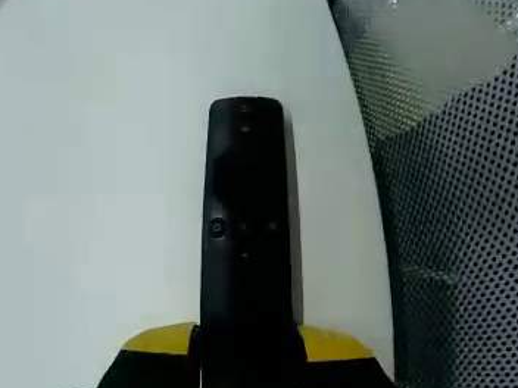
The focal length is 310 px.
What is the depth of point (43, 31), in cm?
24.3
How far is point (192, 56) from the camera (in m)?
0.193
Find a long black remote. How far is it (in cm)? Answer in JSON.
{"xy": [249, 327], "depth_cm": 10.7}
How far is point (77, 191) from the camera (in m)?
0.164
